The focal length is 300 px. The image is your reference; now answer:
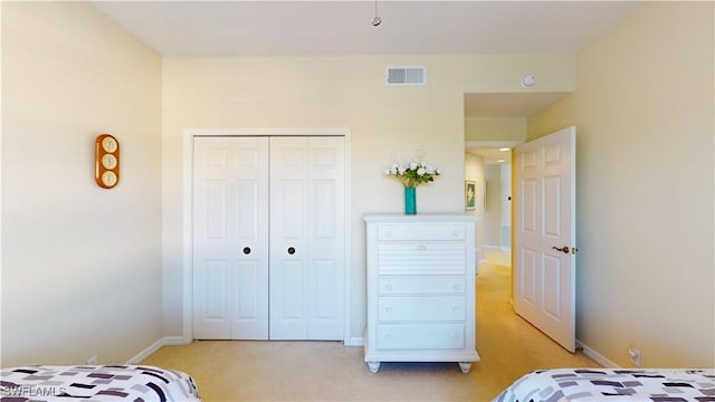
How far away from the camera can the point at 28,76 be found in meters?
1.74

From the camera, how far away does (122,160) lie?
2410mm

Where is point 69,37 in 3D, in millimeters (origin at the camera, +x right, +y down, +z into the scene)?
(-1882, -1071, 1976)

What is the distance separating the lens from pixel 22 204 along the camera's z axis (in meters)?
1.71

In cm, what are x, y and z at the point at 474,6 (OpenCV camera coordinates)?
(82, -137, 212)

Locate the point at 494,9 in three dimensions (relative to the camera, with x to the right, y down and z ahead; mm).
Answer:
(976, -1366, 2152)

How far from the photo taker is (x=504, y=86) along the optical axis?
283 centimetres

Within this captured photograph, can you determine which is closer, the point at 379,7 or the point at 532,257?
the point at 379,7

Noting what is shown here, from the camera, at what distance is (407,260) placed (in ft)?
7.72

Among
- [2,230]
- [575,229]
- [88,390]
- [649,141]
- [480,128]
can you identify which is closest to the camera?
[88,390]

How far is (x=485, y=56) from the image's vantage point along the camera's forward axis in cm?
281

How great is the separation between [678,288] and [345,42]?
293 cm

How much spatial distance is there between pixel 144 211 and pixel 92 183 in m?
0.57

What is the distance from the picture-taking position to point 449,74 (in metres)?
2.83

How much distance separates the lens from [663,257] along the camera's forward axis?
197 cm

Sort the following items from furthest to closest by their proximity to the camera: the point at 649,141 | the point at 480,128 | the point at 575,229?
the point at 480,128 → the point at 575,229 → the point at 649,141

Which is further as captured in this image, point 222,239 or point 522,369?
point 222,239

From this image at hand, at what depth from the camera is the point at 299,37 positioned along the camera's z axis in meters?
2.51

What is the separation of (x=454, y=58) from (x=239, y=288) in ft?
9.78

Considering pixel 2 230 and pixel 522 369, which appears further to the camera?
pixel 522 369

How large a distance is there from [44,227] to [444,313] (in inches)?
107

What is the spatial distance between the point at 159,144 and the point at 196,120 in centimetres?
41

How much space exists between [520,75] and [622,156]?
1.11 meters
